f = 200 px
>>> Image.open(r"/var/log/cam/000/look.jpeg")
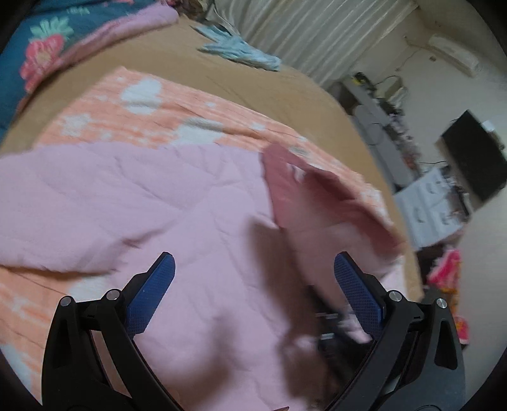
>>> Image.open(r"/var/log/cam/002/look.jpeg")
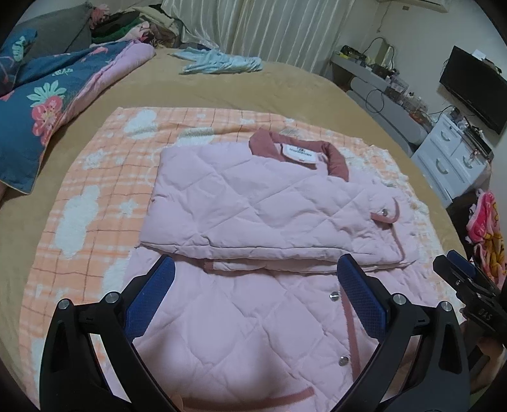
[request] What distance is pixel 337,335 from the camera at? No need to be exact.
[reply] 0.20 m
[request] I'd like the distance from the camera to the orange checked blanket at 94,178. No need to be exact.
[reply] 0.30 m
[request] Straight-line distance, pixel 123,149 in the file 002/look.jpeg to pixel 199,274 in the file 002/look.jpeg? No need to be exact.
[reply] 0.33 m
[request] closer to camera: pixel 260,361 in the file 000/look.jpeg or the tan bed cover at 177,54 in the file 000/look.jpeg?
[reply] pixel 260,361 in the file 000/look.jpeg
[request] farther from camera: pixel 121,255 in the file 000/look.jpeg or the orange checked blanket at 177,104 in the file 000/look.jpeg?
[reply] the orange checked blanket at 177,104 in the file 000/look.jpeg
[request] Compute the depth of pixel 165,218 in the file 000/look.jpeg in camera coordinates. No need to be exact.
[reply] 0.20 m
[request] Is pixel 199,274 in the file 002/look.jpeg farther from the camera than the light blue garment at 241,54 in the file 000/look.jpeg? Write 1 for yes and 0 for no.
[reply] 0
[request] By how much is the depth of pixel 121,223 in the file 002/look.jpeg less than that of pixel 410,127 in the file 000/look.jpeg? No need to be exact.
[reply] 1.28 m
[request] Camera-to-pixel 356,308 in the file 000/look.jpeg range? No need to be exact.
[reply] 0.08 m
